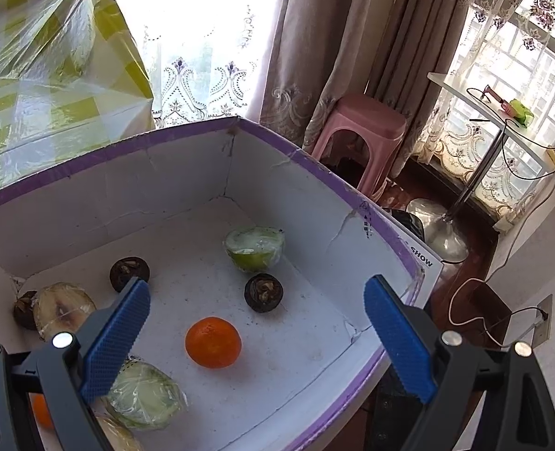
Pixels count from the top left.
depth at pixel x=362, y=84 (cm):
121
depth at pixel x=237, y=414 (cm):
20
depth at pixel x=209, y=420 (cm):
19
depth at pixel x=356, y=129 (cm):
100
